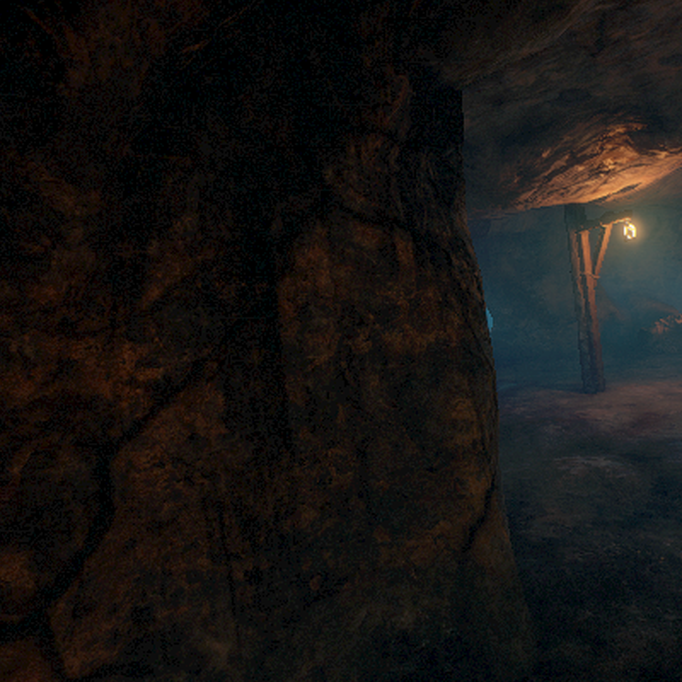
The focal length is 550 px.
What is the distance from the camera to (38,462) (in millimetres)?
2762

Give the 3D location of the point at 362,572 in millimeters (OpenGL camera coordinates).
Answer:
(162, -1631, -3975)

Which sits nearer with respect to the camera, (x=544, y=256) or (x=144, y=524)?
(x=144, y=524)

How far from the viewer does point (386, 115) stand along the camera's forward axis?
3649 millimetres

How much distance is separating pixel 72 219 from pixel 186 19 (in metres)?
1.18

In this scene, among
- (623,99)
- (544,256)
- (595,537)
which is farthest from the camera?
(544,256)

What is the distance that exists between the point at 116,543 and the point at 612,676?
330cm

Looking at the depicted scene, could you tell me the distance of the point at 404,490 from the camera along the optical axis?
408cm

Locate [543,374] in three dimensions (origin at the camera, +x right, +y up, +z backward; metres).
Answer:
(6.48, -1.03, -17.20)

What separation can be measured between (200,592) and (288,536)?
0.63 meters

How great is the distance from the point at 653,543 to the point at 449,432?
9.42 ft

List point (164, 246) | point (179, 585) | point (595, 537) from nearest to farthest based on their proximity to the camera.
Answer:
point (164, 246) → point (179, 585) → point (595, 537)

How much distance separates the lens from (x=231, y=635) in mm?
3648

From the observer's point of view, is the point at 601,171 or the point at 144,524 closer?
the point at 144,524

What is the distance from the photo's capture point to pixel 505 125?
7804 mm

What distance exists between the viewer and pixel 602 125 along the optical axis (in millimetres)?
8147

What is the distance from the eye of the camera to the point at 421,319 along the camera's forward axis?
4.21m

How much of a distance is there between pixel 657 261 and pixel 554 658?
21965 mm

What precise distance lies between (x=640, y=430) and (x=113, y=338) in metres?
9.45

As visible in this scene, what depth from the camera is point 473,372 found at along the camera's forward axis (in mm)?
4390

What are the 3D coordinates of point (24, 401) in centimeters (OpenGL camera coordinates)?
(-148, -28, -266)

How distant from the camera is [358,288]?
3908 millimetres

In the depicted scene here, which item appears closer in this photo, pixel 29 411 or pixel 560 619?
pixel 29 411
